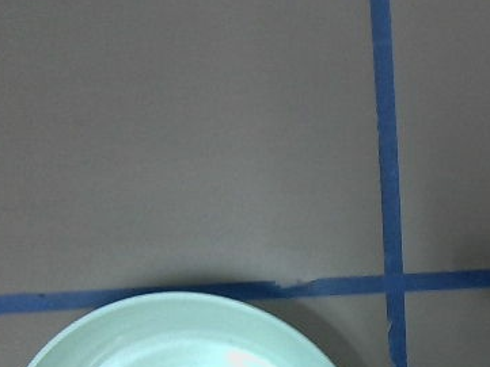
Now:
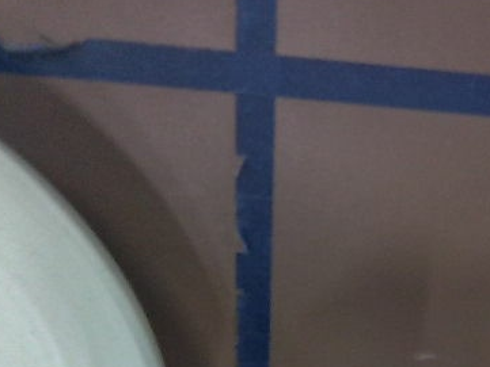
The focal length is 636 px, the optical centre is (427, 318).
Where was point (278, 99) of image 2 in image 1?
[405, 293]
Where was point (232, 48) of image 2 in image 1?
[383, 273]
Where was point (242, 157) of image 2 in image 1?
[390, 322]
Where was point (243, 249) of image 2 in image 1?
[393, 366]
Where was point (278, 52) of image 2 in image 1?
[404, 272]
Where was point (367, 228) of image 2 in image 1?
[453, 347]
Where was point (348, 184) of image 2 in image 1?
[441, 327]
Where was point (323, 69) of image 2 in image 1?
[425, 277]
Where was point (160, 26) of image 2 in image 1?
[351, 269]
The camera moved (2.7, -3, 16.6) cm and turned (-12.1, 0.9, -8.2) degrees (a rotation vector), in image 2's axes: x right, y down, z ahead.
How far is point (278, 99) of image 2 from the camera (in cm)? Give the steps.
In image 1: (405, 293)
Lens distortion: small
Corrected for the turn = (405, 293) rotated by (12.1, -0.9, 8.2) degrees = (408, 152)
Disparity in x = 408 - 278 = 130 px
Pixels from centre = 408 - 427 = -19 px
Depth = (focal length * move right - pixels from centre * move ahead) / disparity = (636 * 2.7 - (-19) * 16.6) / 130 = (1717.2 - (-315.4)) / 130 = 2032.6 / 130 = 15.6 cm
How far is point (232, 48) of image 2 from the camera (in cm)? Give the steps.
In image 1: (383, 273)
Lens distortion: small
Corrected for the turn = (383, 273) rotated by (12.1, -0.9, 8.2) degrees = (388, 127)
Disparity in x = 388 - 232 = 156 px
Pixels from centre = 388 - 427 = -39 px
Depth = (focal length * move right - pixels from centre * move ahead) / disparity = (636 * 2.7 - (-39) * 16.6) / 156 = (1717.2 - (-647.4)) / 156 = 2364.6 / 156 = 15.2 cm
